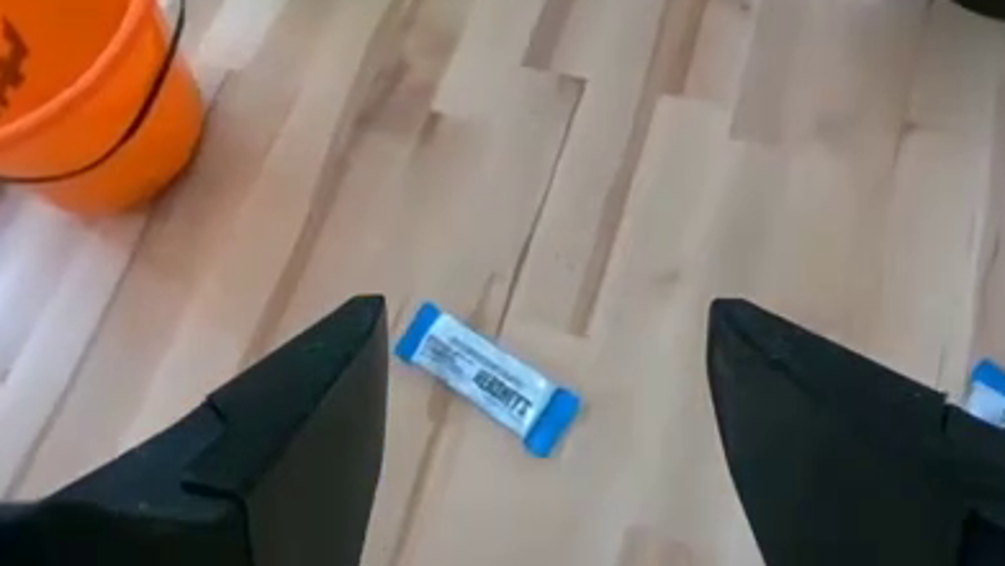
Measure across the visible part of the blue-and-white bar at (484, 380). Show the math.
True span ≈ 9.6 cm
Endpoints: (404, 331), (566, 431)
Span in the image = √((566 − 404)² + (431 − 331)²) = 190 px
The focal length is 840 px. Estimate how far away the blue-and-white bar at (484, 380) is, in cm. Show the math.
Distance from the camera = focal length × true span ÷ span in the image = 840 × 9.6 ÷ 190 = 42.4 cm
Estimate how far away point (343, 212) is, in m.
0.49
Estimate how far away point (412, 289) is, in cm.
45.8
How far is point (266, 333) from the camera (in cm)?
45.9
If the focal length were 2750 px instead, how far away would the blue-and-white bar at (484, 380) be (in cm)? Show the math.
Distance from the camera = focal length × true span ÷ span in the image = 2750 × 9.6 ÷ 190 = 138.9 cm
